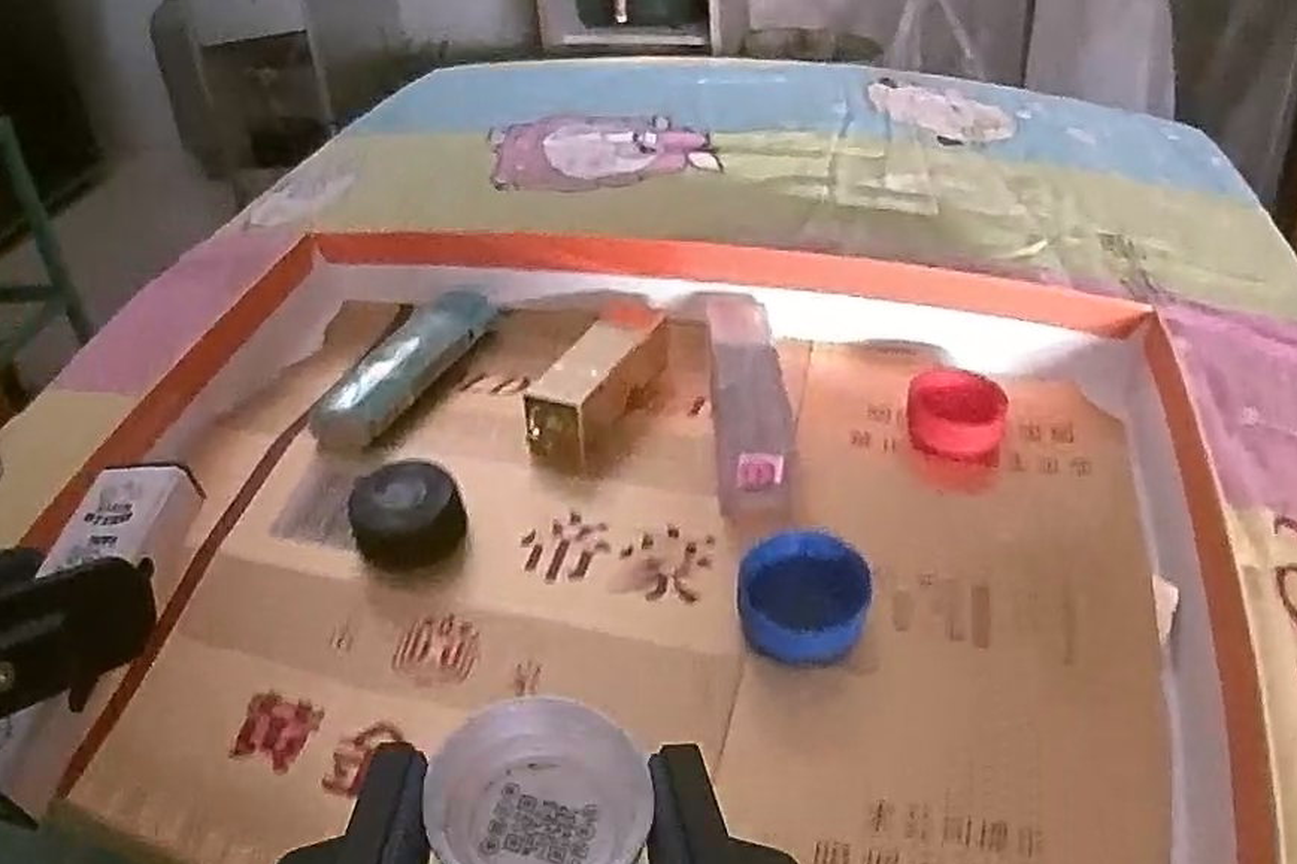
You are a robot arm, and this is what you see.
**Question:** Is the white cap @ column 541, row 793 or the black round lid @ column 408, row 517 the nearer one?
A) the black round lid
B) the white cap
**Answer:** B

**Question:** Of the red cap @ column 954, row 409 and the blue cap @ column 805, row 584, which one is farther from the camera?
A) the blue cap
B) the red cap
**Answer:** B

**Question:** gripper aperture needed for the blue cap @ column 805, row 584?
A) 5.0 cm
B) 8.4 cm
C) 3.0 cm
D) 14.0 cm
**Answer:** C

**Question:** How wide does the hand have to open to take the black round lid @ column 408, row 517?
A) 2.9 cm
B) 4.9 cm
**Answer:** A

